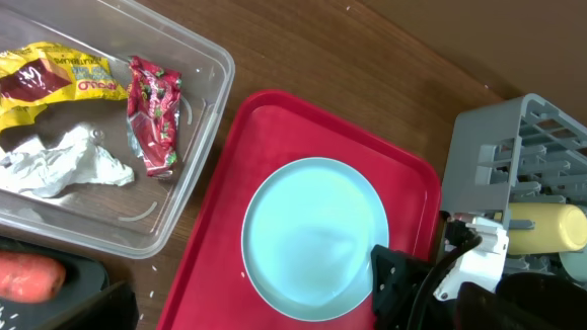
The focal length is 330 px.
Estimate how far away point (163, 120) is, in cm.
33.0
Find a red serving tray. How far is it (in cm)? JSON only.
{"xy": [220, 328], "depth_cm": 34.4}
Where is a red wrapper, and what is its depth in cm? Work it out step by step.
Location: (154, 87)
Opposite edges: (150, 175), (155, 65)
Apparent span = √((155 − 150)² + (175 − 65)²) = 110 px
True span ≈ 10.9 cm
Depth = focal length × true span ÷ apparent span = 330 × 10.9 ÷ 110 = 32.7 cm
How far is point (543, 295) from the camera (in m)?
0.180
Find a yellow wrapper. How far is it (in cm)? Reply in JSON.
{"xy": [38, 75], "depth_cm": 26.7}
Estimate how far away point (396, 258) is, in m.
0.311
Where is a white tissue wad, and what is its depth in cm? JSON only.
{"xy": [78, 162], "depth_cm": 29.9}
